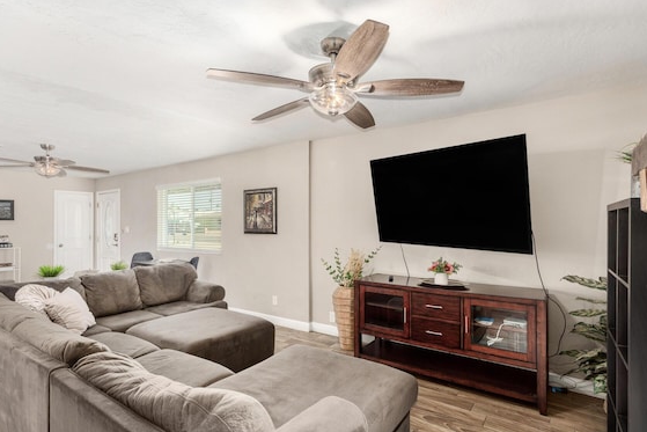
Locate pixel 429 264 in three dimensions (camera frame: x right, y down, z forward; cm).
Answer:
(103, 47, 348)

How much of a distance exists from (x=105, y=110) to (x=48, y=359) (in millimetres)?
2498

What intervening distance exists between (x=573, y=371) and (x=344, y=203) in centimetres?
249

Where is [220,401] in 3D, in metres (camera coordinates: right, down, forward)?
(-0.29, 0.52, 0.97)

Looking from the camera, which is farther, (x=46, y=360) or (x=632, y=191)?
(x=632, y=191)

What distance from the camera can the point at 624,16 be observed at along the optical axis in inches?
71.3

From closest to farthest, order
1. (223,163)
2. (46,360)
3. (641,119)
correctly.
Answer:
(46,360) < (641,119) < (223,163)

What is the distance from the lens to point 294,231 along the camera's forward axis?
4368mm

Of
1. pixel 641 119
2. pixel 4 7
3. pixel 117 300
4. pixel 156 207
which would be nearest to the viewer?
pixel 4 7

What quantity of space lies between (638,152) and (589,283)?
2.12 metres

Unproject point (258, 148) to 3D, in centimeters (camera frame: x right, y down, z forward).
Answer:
(-87, -89, 474)

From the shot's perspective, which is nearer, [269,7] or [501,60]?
[269,7]

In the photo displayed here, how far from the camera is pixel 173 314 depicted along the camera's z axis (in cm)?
325

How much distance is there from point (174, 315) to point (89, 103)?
1.95 metres

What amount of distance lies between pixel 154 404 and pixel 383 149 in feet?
10.7

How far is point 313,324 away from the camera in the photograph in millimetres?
4253

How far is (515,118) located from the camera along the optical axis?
313 cm

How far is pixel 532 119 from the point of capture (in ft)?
10.0

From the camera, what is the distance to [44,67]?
2249 millimetres

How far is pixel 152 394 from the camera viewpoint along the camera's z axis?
1.02 meters

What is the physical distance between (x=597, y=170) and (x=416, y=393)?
7.19ft

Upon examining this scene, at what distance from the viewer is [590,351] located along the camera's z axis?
2.55 metres
